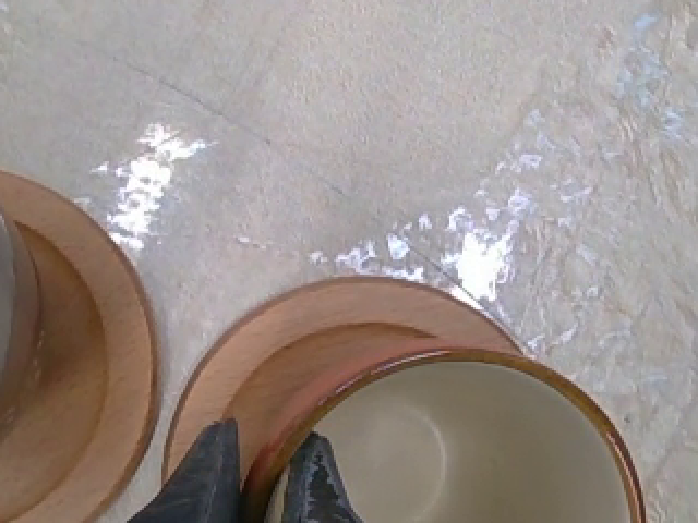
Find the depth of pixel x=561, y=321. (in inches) 8.0
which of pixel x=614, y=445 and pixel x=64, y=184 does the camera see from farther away pixel x=64, y=184
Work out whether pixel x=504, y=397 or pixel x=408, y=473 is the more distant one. pixel x=408, y=473
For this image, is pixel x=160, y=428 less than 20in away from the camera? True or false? True.
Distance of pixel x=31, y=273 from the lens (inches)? 5.7
